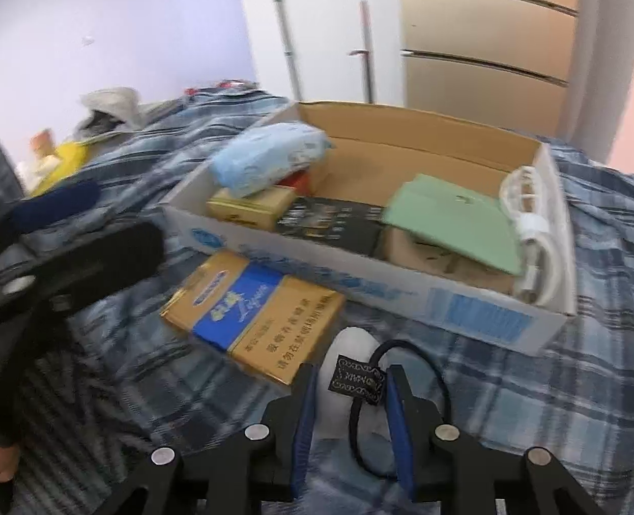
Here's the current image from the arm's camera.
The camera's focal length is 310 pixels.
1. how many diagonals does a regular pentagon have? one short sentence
A regular pentagon has five diagonals.
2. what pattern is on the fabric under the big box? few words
blue plaid
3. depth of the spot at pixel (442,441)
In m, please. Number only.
0.066
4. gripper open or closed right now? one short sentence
It's partly open, with a jaw on either side of a white item.
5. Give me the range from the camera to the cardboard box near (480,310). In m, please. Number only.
0.121
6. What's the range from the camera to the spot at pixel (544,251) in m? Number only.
0.130
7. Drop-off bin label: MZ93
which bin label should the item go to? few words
MZ93
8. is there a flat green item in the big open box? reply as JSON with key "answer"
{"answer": "yes"}
